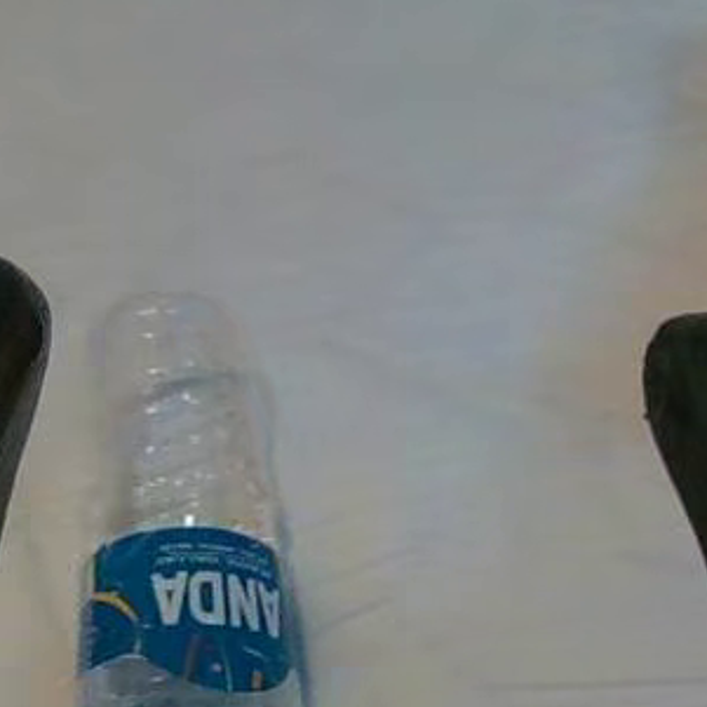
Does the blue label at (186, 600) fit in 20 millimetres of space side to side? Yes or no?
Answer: no
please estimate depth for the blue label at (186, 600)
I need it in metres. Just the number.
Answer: 0.259
